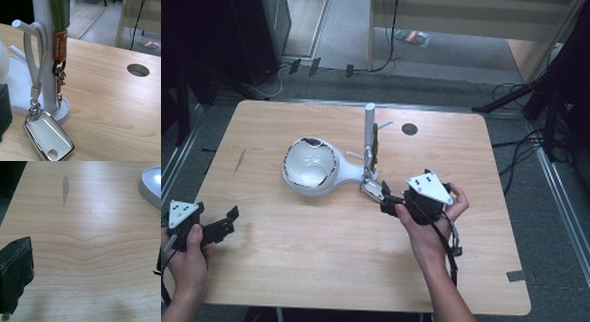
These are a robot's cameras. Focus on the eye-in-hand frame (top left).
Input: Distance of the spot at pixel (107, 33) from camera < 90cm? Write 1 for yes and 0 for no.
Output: 0
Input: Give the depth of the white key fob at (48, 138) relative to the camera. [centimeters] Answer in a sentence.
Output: Measured from the camera, the white key fob at (48, 138) is 21.7cm away.
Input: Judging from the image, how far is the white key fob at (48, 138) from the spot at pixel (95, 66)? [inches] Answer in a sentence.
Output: The direct distance between the white key fob at (48, 138) and the spot at pixel (95, 66) works out to 8.3in.
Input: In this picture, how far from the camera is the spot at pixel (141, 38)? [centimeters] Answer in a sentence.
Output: The depth of the spot at pixel (141, 38) is 203.9cm.
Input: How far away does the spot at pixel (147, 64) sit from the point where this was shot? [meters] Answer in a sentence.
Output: The spot at pixel (147, 64) appears at a camera distance of 0.404m.
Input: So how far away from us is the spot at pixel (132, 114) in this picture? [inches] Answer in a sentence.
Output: The camera is separated from the spot at pixel (132, 114) by 11.1in.
